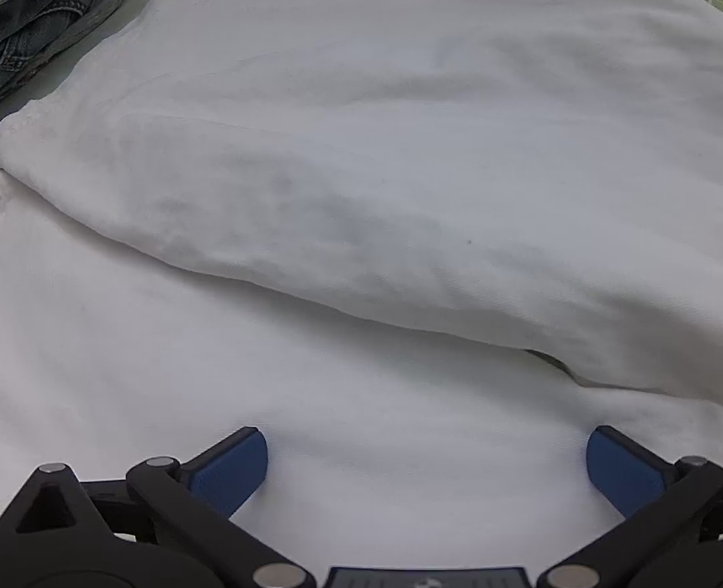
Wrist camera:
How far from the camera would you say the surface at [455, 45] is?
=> Estimated at 22.1 cm.
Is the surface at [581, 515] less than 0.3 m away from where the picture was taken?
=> Yes.
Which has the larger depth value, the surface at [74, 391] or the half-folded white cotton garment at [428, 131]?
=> My answer is the half-folded white cotton garment at [428, 131].
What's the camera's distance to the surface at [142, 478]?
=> Approximately 8.9 cm.
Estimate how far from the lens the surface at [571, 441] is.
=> Its depth is about 14.0 cm.
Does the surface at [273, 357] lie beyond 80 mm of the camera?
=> Yes.
